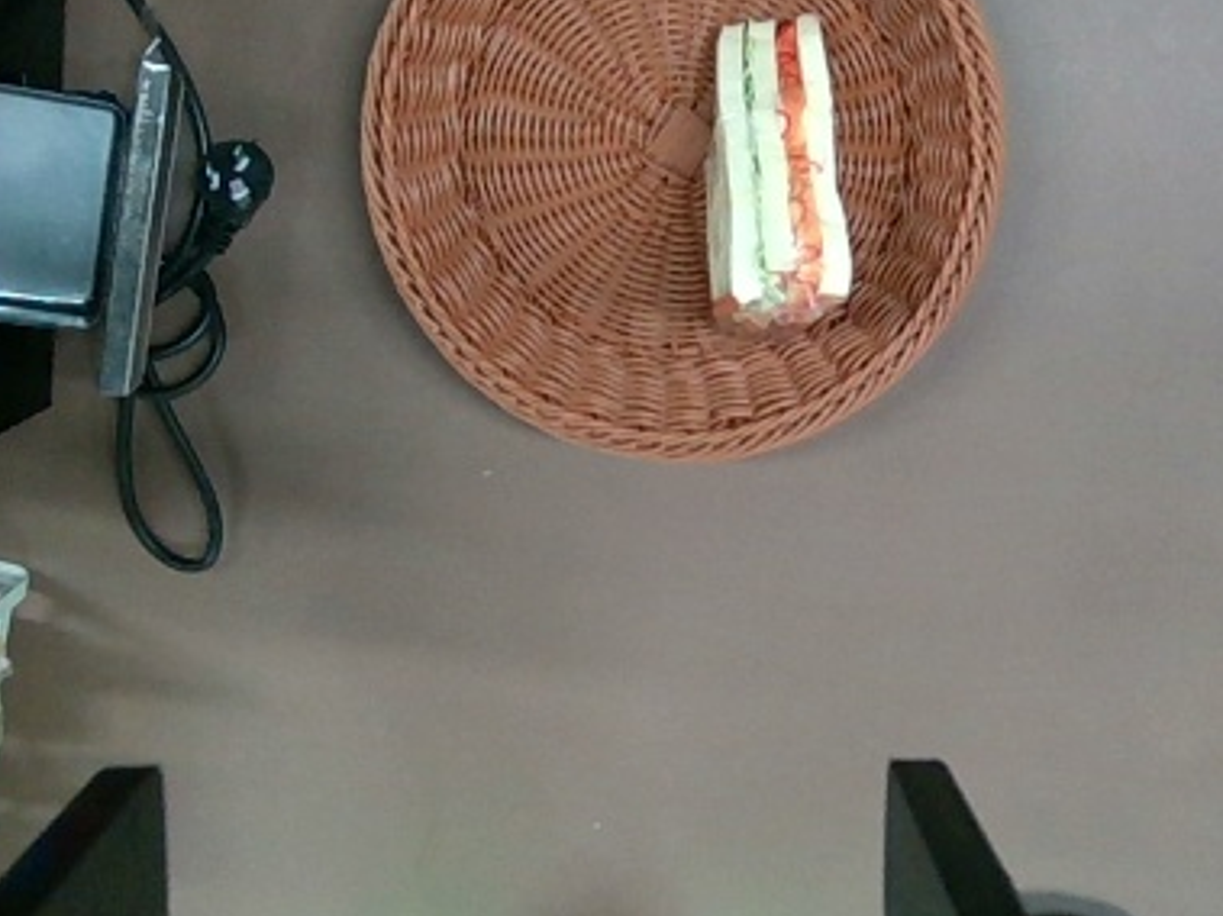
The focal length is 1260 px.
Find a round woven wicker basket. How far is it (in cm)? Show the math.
Position in the image: (540, 95)
Endpoints: (363, 137), (1001, 137)
Span in the image = 1001 - 363 = 638 px
Actual span ≈ 29.0 cm
Depth = focal length · actual span / span in the image = 1260 · 29.0 / 638 = 57.3 cm
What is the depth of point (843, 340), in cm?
60.3
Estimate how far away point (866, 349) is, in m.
0.594
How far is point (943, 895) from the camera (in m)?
0.120
